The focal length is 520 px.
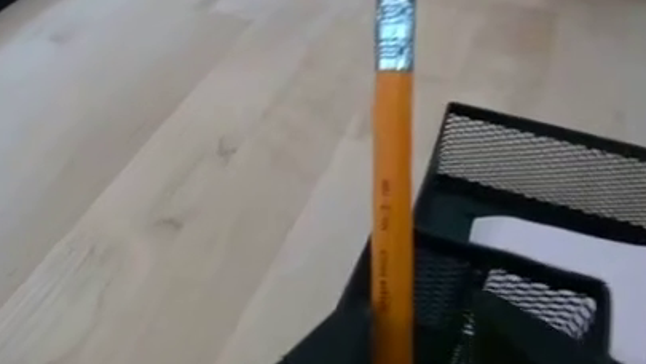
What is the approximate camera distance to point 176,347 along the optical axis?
0.199 metres

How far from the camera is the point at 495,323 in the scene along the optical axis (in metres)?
0.086

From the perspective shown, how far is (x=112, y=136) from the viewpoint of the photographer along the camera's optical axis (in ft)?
0.896

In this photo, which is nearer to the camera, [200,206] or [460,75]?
[200,206]

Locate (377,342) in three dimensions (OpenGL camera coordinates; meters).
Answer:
(0.010, -0.029, -0.093)

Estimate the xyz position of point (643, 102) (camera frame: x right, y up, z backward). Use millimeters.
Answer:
(174, 43, -268)

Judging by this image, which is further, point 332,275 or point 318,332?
point 332,275

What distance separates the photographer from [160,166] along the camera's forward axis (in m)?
0.258

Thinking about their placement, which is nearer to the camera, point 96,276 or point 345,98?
point 96,276

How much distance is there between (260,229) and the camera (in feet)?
0.759

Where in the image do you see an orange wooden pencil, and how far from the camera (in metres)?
(394, 198), 0.095 metres

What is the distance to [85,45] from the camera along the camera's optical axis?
322 mm

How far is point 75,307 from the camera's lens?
0.697 feet

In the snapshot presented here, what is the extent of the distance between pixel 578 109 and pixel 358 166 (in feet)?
0.409

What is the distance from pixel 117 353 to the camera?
0.652ft

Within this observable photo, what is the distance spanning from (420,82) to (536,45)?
7.9 cm

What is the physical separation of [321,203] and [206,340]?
78 millimetres

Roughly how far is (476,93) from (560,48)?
68 millimetres
